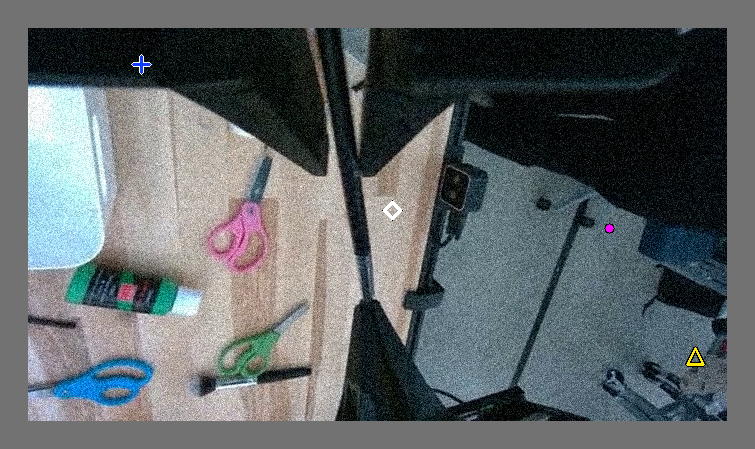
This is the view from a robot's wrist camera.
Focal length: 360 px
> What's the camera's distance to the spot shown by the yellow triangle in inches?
It's roughly 133.0 inches from the lens.
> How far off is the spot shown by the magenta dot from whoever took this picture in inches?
Roughly 80.1 inches from the viewpoint.
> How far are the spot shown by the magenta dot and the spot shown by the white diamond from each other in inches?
Close to 82.5 inches.
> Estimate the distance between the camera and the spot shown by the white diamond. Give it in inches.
Approximately 16.3 inches.
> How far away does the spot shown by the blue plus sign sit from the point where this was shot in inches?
About 1.4 inches from the camera.
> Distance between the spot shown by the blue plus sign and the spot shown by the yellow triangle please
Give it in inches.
Straight line: 186.2 inches.
